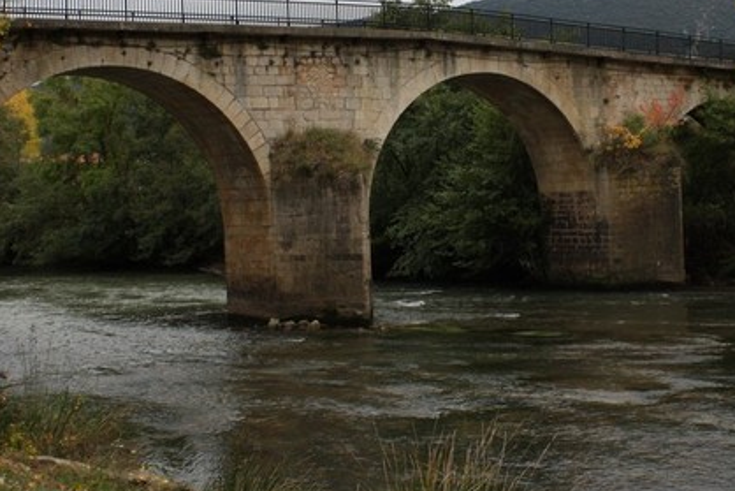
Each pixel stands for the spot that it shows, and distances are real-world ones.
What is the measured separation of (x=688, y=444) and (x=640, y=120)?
1953 centimetres

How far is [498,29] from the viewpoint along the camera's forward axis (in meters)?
28.4

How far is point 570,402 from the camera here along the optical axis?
1334 cm

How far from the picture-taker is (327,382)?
15225 mm

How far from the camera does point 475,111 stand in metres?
34.6

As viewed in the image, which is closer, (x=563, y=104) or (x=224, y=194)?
(x=224, y=194)

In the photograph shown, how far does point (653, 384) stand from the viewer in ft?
47.5

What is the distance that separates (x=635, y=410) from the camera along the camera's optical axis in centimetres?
1274

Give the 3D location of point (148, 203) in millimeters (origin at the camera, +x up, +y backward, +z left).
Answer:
(1518, -41403, 7826)

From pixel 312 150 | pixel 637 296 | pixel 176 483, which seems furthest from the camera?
pixel 637 296

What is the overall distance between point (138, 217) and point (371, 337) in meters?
22.6

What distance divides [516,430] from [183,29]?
1228cm

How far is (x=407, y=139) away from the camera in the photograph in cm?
3714

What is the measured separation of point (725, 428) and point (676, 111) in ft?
66.0

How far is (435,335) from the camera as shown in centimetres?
2068

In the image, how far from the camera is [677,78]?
30854 mm

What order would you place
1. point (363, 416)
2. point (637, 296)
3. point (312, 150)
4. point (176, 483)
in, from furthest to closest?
point (637, 296)
point (312, 150)
point (363, 416)
point (176, 483)

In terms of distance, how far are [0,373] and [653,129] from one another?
1890 centimetres

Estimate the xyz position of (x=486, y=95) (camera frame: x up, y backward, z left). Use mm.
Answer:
(3789, -29189, -3009)

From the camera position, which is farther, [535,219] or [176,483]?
[535,219]

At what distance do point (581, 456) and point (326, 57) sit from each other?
14.1 metres

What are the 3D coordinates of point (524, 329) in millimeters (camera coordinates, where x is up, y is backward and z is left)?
(-1501, -20962, -2821)

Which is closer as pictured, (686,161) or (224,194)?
(224,194)
